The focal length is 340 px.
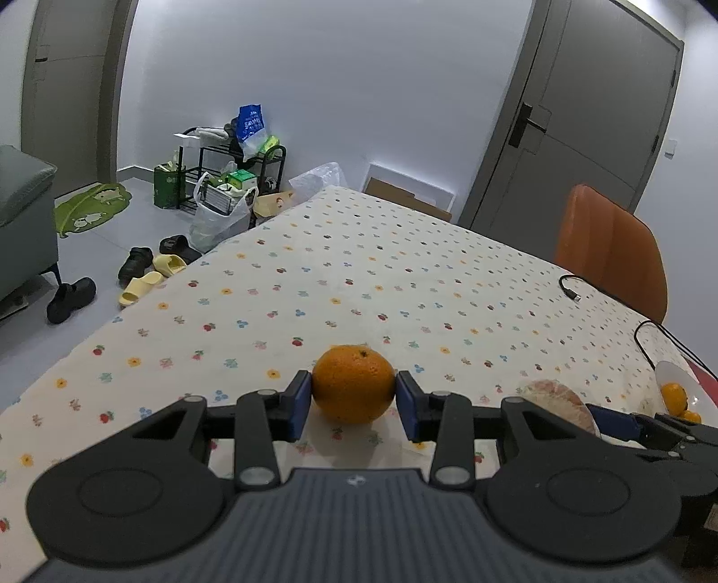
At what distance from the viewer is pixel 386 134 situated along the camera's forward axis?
1.530 m

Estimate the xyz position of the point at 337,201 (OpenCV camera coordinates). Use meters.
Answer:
(-0.025, -0.133, 0.436)

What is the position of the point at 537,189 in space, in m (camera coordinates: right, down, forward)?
(0.913, -0.554, 1.437)

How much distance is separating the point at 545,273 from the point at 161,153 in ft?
7.928

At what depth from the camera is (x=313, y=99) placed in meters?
1.520

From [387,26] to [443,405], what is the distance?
1.784 metres

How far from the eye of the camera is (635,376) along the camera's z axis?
28.4 cm

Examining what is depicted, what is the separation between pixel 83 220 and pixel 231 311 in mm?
2061

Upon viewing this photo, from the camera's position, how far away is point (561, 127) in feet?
4.065

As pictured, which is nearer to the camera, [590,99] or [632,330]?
[632,330]

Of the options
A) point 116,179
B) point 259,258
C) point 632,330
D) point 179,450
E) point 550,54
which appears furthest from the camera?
point 116,179

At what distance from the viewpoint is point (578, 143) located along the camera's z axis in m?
1.249

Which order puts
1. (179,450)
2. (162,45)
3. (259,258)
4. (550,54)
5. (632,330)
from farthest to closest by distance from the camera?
(162,45) > (550,54) > (632,330) > (259,258) > (179,450)

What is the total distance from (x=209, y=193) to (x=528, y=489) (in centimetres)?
173.1

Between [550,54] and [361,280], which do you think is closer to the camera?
[361,280]

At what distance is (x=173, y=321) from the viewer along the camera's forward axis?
7.46 inches

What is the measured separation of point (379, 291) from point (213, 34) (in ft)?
7.030

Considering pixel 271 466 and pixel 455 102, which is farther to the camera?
pixel 455 102

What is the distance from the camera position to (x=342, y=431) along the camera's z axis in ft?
0.537

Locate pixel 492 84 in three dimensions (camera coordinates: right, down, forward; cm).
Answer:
(65.1, -103.2, 125.6)

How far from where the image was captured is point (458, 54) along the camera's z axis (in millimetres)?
1223

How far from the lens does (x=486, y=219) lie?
159.4cm

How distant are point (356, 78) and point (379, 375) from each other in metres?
1.707
